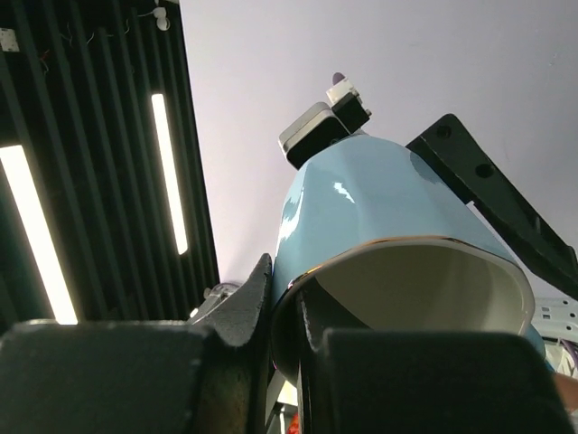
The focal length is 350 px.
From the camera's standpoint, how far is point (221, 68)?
82.1 centimetres

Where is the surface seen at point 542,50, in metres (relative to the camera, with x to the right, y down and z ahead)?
(0.453, -0.299, 0.629)

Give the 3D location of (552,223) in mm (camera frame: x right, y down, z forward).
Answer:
(552, 15, 737)

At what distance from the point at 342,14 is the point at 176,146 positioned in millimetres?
2205

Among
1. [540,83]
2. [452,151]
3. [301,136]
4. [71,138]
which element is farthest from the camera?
[71,138]

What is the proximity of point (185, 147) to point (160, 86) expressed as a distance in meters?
0.546

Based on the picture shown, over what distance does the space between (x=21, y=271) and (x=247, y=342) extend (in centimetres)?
207.8

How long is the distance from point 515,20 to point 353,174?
700 millimetres

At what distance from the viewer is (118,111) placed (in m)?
2.067

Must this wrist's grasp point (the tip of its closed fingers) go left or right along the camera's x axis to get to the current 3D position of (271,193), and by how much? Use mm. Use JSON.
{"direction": "left", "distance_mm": 45}

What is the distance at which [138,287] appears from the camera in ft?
8.318

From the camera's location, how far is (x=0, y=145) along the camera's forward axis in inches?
59.96

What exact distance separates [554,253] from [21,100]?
6.767ft

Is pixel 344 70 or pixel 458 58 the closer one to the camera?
pixel 458 58

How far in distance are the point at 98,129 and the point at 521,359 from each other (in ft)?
7.515

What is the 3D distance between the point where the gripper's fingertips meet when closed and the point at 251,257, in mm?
872

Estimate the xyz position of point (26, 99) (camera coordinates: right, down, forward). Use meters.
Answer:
(-1.217, -0.539, 1.615)

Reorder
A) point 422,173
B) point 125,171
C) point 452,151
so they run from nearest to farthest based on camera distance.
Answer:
point 422,173 < point 452,151 < point 125,171

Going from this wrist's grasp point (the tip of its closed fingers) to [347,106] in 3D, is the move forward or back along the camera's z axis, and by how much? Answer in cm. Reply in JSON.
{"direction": "forward", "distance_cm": 7.9}

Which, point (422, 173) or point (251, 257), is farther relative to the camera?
point (251, 257)

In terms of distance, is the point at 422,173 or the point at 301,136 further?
the point at 301,136

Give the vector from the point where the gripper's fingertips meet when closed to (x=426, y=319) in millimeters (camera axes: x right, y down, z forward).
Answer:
(65, 29, 10)

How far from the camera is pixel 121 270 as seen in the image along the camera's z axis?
243.7cm

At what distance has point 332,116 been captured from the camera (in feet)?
0.750

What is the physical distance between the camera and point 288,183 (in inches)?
34.73

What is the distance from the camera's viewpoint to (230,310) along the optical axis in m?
0.087

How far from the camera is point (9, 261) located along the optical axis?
1648 mm
